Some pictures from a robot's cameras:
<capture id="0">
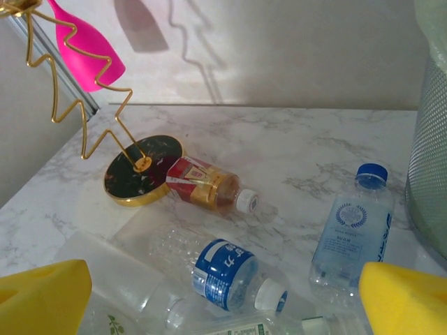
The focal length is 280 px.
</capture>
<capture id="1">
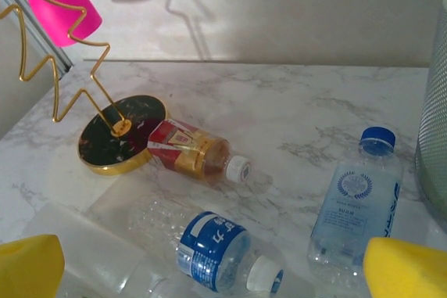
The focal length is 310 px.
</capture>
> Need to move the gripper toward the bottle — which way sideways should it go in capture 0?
right
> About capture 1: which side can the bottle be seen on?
right
